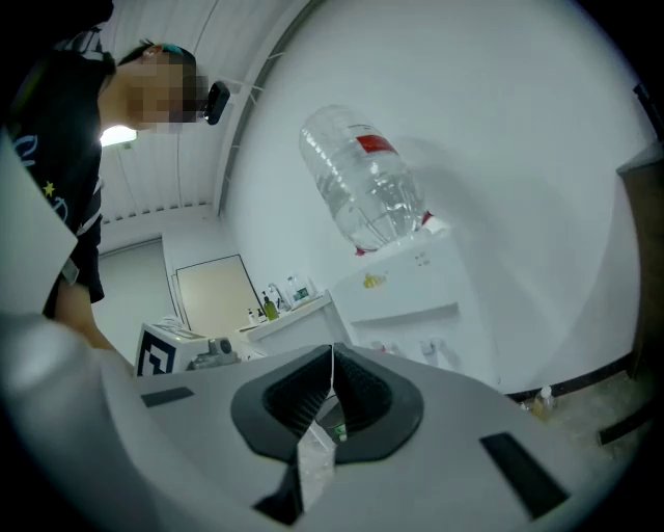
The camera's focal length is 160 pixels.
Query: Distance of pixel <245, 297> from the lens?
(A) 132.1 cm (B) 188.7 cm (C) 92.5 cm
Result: B
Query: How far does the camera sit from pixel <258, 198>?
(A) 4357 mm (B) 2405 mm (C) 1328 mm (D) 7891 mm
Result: C
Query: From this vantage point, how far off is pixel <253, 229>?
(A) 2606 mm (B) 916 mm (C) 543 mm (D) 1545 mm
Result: D
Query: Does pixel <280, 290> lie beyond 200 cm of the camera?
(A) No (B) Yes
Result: A
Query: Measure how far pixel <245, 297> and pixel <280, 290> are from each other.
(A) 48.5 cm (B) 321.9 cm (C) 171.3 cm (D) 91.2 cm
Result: D
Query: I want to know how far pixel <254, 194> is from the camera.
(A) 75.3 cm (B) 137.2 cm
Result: B
